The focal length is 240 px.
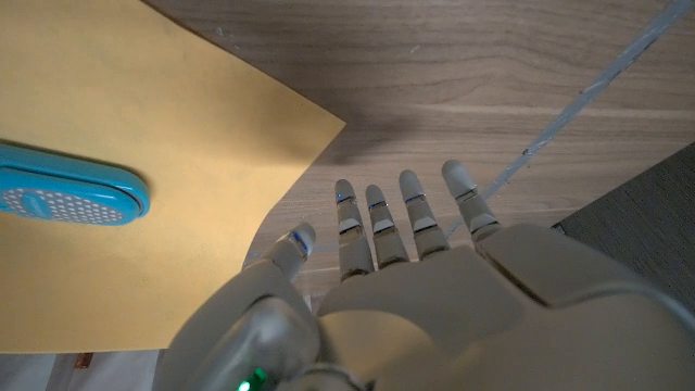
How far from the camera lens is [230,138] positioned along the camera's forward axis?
6.97 inches

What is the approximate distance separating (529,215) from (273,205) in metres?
0.372

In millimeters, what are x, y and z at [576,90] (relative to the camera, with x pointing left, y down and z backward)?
(-177, -83, -186)

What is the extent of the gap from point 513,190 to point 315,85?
0.272 m

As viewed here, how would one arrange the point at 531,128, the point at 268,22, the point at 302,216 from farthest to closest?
1. the point at 302,216
2. the point at 531,128
3. the point at 268,22

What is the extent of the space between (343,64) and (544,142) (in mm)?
212

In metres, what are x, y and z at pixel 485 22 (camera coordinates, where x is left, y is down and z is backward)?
(-0.079, -0.097, -0.137)

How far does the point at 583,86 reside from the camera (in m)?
0.184

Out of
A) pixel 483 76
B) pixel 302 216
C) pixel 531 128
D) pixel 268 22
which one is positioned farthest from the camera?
pixel 302 216

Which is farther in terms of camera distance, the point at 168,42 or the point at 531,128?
the point at 531,128

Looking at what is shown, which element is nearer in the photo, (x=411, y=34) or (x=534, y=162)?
(x=411, y=34)

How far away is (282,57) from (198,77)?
0.051 metres

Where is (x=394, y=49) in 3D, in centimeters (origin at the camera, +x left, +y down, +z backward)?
(-2.8, -8.6, -14.3)

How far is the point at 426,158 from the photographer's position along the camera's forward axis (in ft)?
0.741

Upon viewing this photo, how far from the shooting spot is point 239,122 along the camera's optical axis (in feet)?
0.548

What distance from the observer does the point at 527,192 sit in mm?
308

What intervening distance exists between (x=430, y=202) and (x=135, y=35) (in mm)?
279

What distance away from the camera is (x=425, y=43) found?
0.143 m

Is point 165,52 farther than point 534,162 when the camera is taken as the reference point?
No

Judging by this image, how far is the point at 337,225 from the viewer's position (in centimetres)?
30.7

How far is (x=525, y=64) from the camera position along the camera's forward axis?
0.531ft

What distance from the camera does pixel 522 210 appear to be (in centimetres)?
34.6

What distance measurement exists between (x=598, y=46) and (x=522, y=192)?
0.177 metres
